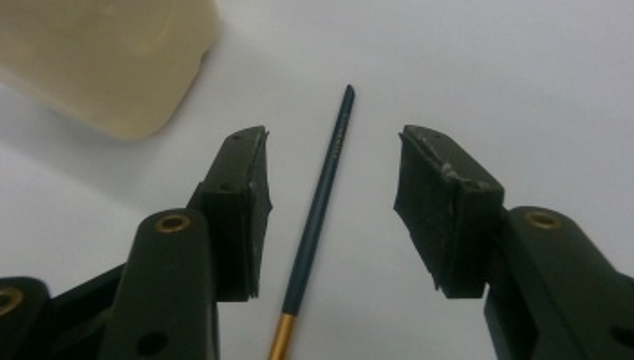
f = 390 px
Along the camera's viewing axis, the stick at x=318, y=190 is 18.3cm out.
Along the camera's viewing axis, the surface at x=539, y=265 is 6.2cm out.
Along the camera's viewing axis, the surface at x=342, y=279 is 17.6cm out.
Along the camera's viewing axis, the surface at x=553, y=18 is 20.1cm out.
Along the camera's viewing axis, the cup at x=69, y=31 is 10.8cm out.
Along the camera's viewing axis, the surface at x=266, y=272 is 17.7cm out.
